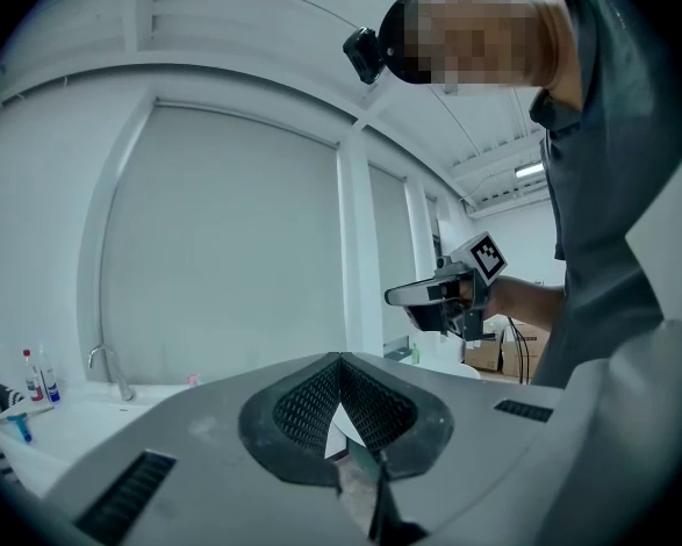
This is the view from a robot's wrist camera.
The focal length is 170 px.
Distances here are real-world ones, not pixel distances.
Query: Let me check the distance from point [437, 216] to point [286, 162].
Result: Around 2.3 m
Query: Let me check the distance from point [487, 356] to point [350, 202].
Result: Around 2.4 m
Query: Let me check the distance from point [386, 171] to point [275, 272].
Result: Around 1.6 m
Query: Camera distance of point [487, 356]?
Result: Around 1.7 m
